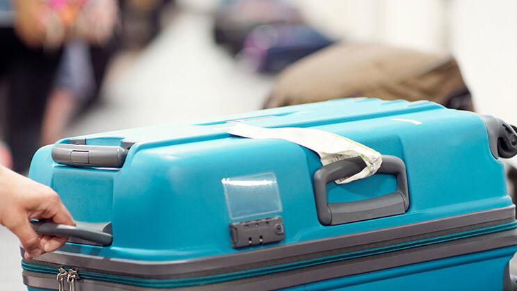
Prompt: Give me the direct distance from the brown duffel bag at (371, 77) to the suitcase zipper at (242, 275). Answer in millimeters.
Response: 913 millimeters

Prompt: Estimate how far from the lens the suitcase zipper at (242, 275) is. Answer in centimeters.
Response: 175.6 centimeters

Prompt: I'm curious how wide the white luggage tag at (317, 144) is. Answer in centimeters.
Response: 4.2 centimeters

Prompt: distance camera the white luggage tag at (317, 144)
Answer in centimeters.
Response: 178.0 centimeters

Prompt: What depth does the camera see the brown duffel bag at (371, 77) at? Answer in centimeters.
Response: 257.2 centimeters

